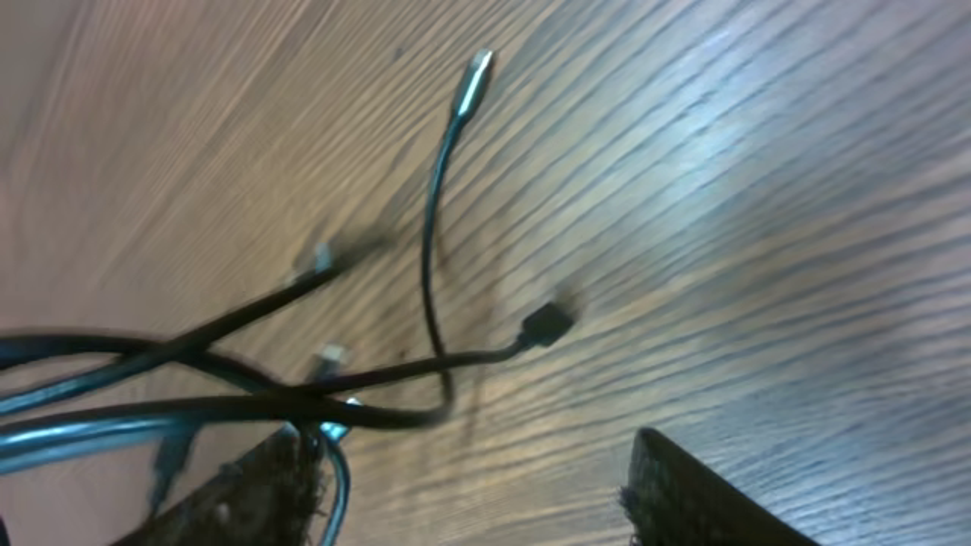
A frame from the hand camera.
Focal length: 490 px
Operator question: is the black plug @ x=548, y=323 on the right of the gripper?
yes
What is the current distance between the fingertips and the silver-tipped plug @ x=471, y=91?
About 0.173 metres straight-line.
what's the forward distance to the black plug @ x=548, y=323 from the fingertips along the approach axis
Something like 0.121 metres.
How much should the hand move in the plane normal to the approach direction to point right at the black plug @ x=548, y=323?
To line the gripper up with the black plug @ x=548, y=323 in its own frame, it should move 0.029 metres right and 0.043 metres down.
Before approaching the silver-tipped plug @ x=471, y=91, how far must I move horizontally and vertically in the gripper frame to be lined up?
It's 0.006 metres left and 0.052 metres up in the gripper's frame.
